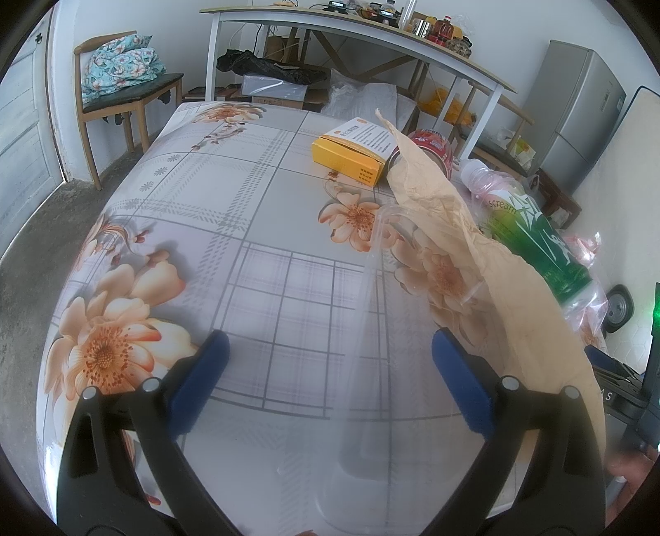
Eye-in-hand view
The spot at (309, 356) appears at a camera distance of 124 mm.
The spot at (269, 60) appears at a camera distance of 861 mm.
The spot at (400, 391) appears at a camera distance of 121 mm.
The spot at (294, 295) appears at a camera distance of 145 mm.
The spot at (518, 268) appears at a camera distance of 127 mm.
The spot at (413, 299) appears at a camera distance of 166 mm.
